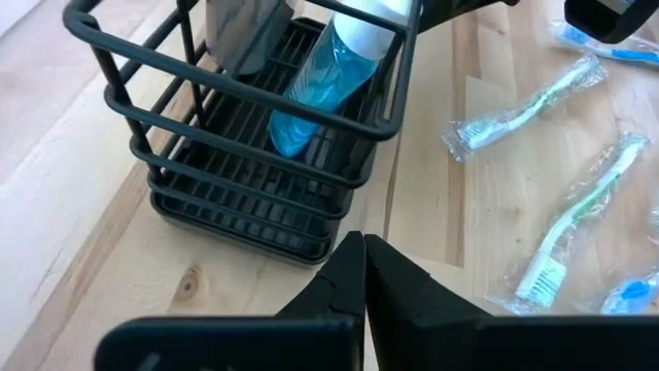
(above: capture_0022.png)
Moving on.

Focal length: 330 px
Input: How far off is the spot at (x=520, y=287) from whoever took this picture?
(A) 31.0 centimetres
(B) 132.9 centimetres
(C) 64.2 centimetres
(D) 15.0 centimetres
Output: D
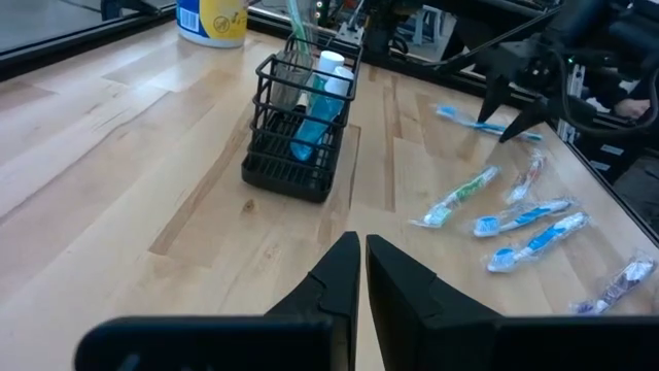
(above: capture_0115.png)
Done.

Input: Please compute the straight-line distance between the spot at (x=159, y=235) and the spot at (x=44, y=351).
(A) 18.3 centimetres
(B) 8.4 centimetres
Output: B
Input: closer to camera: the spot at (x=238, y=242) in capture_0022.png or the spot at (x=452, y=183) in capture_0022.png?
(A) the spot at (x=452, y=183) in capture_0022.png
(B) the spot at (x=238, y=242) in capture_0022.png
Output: B
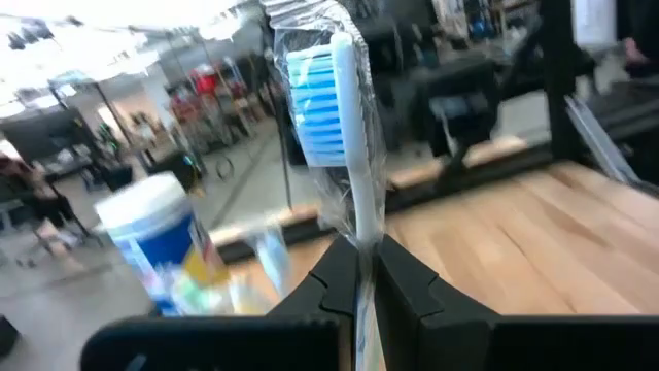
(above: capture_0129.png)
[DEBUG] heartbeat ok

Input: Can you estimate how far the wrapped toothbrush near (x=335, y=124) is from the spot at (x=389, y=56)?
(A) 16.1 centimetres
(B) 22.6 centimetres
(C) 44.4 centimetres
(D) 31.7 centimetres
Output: B
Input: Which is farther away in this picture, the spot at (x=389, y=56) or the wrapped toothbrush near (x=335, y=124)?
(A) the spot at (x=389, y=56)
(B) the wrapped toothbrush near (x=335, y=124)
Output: A
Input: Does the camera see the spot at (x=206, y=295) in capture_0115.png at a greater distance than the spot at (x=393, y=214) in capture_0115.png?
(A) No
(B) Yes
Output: A
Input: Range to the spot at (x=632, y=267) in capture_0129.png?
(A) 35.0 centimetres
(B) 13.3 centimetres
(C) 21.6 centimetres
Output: A
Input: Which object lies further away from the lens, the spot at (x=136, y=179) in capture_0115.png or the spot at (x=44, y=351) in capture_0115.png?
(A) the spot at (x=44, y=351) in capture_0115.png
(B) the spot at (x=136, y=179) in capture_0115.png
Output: B
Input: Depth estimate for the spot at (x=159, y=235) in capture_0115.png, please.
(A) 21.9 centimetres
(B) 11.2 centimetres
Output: A
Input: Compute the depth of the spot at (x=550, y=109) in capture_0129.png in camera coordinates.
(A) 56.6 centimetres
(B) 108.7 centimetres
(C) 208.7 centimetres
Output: A
